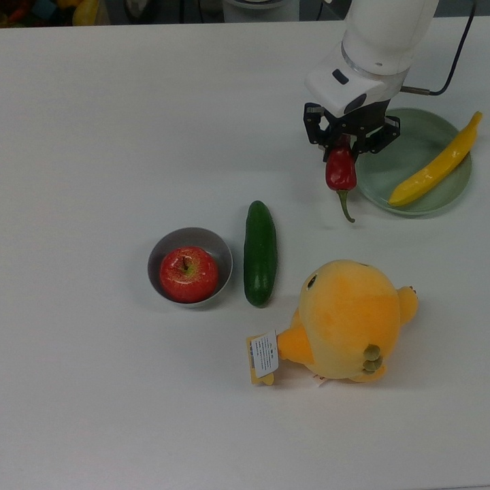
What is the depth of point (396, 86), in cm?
73.0
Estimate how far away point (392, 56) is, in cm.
68.0
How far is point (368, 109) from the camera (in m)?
0.764
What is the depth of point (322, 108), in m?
0.820
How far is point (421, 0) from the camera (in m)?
0.614
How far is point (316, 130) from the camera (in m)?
0.842
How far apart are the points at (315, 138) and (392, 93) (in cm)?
15.4
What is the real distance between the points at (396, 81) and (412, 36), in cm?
7.2
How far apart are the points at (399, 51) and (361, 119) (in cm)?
12.3
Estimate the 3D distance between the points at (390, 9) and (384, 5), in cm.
0.8
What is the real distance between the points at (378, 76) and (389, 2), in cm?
10.0
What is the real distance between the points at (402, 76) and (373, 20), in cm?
9.9
